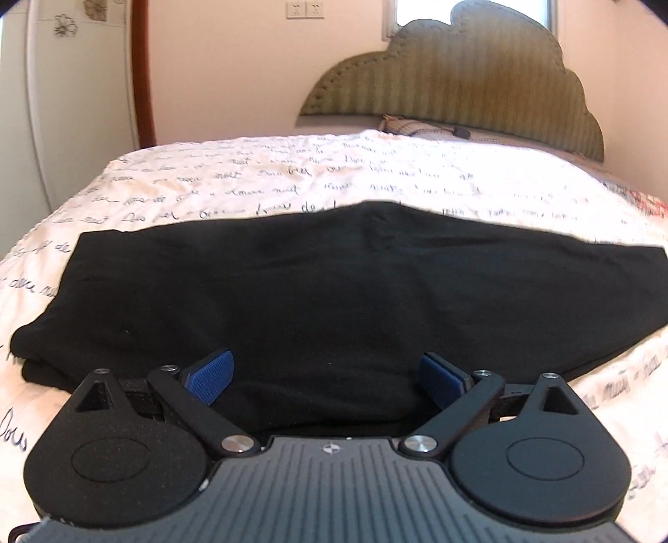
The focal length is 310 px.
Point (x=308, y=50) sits 118 cm from the camera.
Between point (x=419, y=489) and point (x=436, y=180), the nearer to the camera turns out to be point (x=419, y=489).
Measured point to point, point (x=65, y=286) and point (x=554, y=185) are 74 cm apart.
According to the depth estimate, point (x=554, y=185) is 48 cm from the camera.
